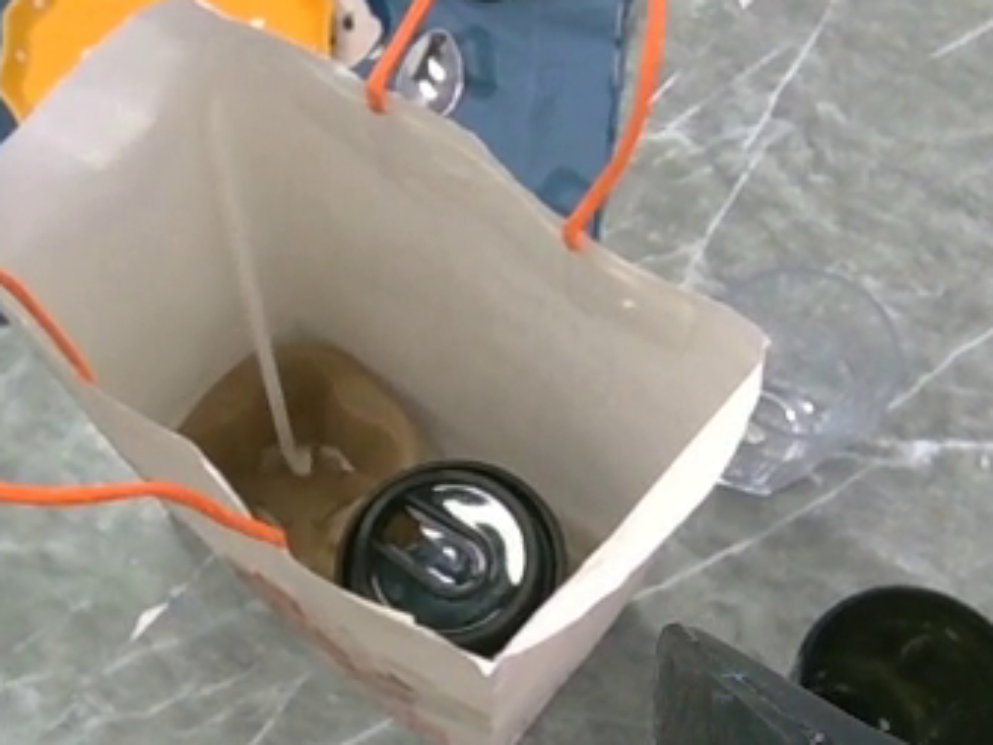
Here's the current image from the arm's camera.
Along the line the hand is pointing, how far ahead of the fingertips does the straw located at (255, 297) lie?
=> It's 12.0 inches.
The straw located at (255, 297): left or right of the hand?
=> Should be left.
